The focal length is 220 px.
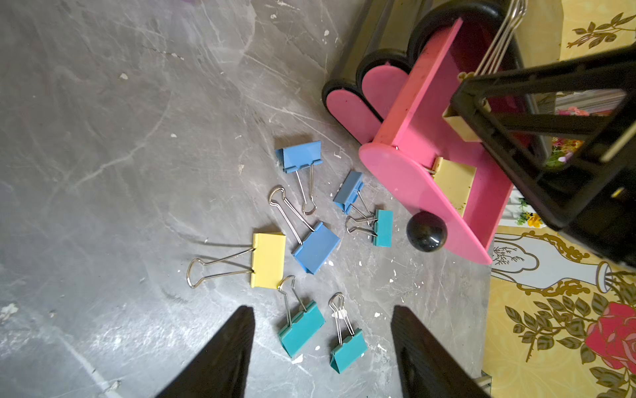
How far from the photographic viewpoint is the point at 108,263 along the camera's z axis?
166 mm

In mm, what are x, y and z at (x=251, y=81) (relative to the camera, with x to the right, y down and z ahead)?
(-70, -109, 231)

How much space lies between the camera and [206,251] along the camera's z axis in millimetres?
204

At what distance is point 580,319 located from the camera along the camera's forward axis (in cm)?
51.9

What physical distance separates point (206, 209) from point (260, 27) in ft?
0.613

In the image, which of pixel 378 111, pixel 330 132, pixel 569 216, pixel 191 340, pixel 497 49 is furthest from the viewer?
pixel 330 132

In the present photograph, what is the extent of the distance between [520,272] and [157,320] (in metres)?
0.833

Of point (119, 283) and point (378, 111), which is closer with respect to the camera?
point (119, 283)

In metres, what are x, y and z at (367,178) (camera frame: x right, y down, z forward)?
(0.072, -0.021, 0.332)

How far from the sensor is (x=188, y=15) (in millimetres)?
198

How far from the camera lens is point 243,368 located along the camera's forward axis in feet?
0.281

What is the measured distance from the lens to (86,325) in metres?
0.158

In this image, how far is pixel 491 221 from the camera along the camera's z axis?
0.739 ft

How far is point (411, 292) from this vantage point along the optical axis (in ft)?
1.298

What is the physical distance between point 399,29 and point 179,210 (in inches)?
9.66

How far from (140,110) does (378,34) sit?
0.218 meters

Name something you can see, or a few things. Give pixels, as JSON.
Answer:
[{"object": "drawer", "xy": [423, 114]}]
